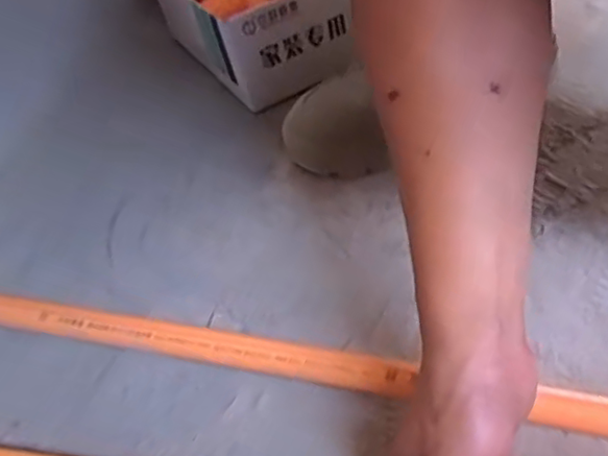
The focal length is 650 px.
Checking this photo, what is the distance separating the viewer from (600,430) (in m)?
0.40

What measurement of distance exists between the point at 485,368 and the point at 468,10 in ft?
0.57

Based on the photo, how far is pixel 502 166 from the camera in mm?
317

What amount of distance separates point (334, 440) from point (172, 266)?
21.0cm

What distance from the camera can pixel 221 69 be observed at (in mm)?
679

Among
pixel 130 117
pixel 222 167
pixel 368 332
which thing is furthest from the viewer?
pixel 130 117

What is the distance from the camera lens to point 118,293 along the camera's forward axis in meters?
0.55

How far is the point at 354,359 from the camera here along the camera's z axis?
441 millimetres

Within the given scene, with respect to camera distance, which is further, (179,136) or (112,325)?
(179,136)

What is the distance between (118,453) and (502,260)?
0.993ft

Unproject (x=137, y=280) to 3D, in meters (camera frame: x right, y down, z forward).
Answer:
(-0.132, 0.044, 0.557)

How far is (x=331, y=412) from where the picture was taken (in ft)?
1.49

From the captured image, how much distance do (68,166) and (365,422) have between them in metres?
0.40

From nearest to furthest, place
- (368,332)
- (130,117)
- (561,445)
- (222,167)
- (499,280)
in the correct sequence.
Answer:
(499,280) → (561,445) → (368,332) → (222,167) → (130,117)

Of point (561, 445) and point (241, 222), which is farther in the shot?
point (241, 222)

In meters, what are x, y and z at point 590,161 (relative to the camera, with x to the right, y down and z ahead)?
(0.262, -0.062, 0.570)

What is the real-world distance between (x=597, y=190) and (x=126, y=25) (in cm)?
51.6

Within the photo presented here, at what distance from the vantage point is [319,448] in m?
0.44

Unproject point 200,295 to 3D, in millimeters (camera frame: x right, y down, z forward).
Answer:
(-79, 56, 538)

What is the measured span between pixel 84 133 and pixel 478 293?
51.7cm

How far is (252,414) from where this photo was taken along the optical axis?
1.526 feet

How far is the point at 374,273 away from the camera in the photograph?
1.753 feet
